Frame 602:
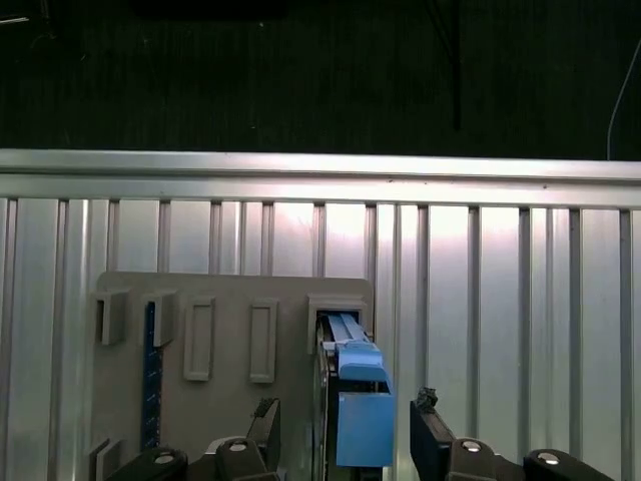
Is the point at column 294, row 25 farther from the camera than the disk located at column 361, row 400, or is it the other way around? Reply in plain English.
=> The point at column 294, row 25 sits farther back.
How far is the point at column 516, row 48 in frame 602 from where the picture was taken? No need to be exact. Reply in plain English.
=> 1148mm or so.
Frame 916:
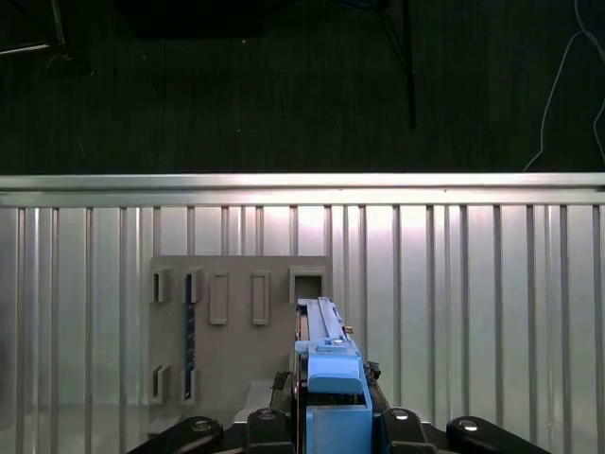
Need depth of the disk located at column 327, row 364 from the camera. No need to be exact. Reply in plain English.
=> 130mm or so.
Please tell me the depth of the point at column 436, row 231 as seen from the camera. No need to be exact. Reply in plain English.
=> Roughly 435mm from the viewpoint.
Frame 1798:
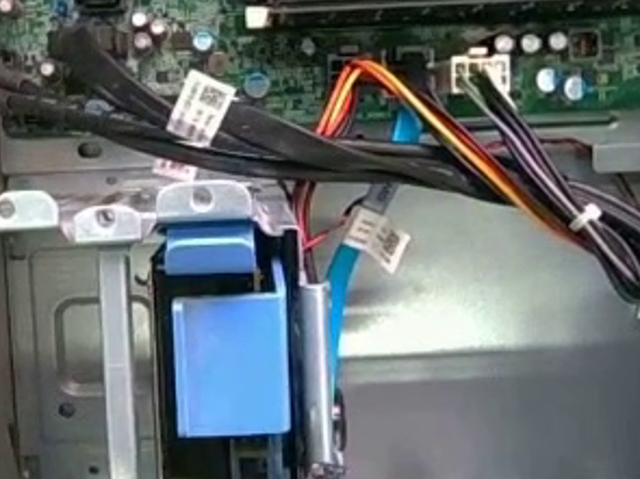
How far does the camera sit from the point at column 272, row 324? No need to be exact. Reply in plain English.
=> Approximately 160mm.
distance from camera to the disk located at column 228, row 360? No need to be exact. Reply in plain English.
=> It's about 159mm away.
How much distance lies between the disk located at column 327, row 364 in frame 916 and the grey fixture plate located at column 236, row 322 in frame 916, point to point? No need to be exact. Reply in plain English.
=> Close to 306mm.
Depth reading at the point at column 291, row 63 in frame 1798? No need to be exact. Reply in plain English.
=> Around 290mm.
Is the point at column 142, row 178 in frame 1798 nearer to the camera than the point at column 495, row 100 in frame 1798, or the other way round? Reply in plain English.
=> The point at column 495, row 100 in frame 1798, I think.
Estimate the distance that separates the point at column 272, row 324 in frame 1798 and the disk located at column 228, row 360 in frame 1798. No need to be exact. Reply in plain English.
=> I get 10mm.
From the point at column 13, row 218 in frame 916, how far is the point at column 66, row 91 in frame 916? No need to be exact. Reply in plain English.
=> Around 1062mm.
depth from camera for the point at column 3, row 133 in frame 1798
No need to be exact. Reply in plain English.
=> Looks like 290mm.
